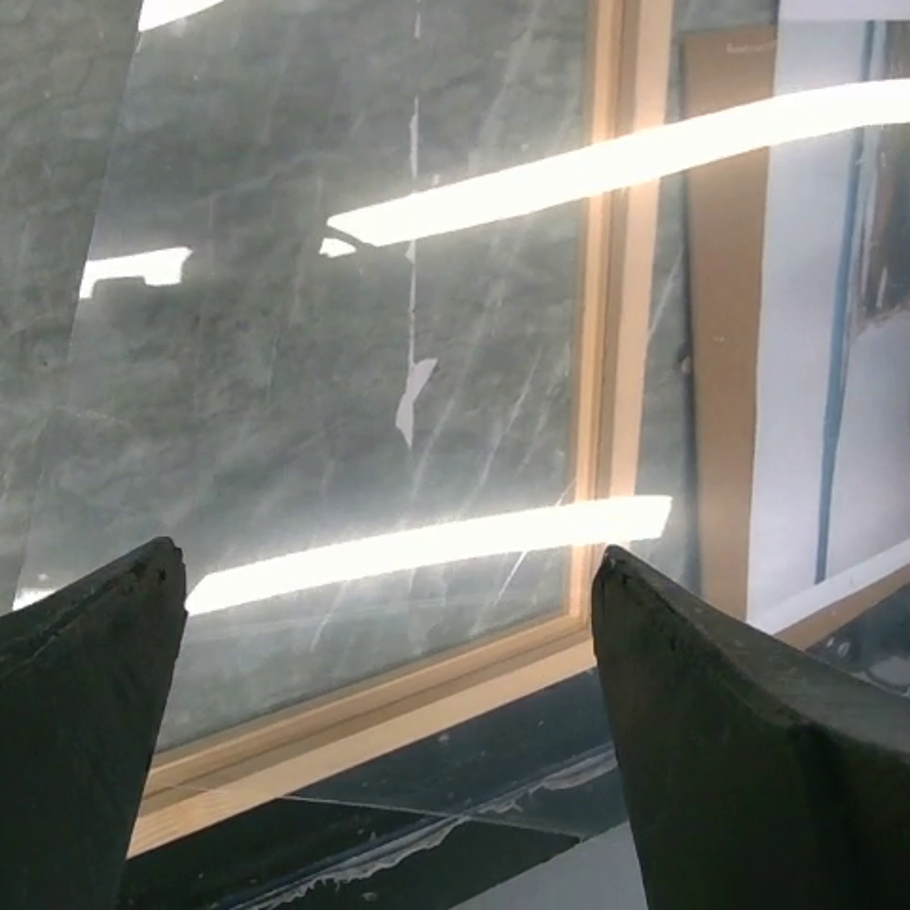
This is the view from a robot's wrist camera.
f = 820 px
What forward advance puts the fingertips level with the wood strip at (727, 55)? 9.1 inches
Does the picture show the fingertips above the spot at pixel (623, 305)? no
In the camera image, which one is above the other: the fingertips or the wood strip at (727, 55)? the wood strip at (727, 55)
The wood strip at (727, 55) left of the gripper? no
